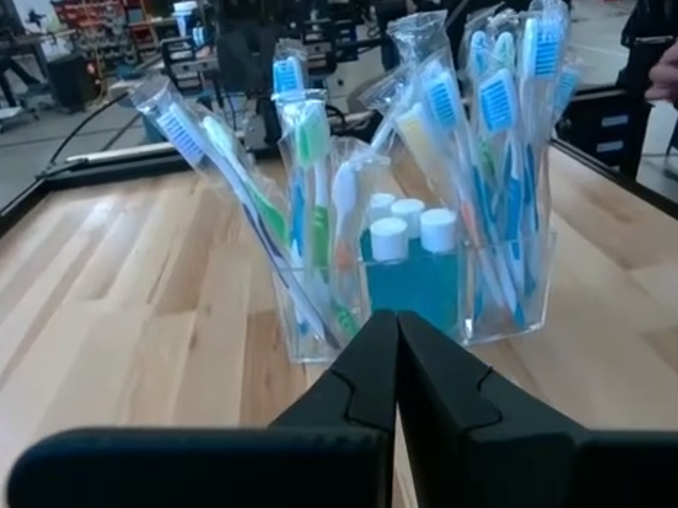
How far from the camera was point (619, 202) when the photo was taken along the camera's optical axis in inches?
16.84

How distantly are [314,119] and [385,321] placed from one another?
0.199m

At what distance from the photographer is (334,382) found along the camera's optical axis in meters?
0.071

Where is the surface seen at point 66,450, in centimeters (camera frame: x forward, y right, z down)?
(3.5, -2.0, 1.5)

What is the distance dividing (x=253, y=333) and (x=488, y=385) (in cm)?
27.9

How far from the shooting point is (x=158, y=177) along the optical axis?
628 mm

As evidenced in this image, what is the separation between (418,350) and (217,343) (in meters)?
0.267

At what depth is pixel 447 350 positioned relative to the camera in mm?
83

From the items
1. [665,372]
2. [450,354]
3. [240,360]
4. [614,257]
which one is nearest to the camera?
[450,354]

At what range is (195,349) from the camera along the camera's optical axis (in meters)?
0.323

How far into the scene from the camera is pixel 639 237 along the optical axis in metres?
0.372

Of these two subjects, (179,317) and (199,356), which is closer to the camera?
(199,356)

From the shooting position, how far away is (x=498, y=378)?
72 mm

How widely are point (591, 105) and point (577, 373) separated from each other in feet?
2.137

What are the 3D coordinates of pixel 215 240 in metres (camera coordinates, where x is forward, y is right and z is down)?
(0.455, -0.118, -0.013)

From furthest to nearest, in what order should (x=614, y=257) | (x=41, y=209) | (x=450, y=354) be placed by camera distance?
(x=41, y=209) → (x=614, y=257) → (x=450, y=354)

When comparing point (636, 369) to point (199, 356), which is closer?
point (636, 369)

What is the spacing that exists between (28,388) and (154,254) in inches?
6.40

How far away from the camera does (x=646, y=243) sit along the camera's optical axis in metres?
0.362

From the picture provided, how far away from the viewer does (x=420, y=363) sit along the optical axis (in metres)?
0.078

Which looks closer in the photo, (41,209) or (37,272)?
(37,272)

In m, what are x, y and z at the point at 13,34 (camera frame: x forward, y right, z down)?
(3.321, -2.270, -1.536)

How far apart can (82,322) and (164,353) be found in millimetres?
91
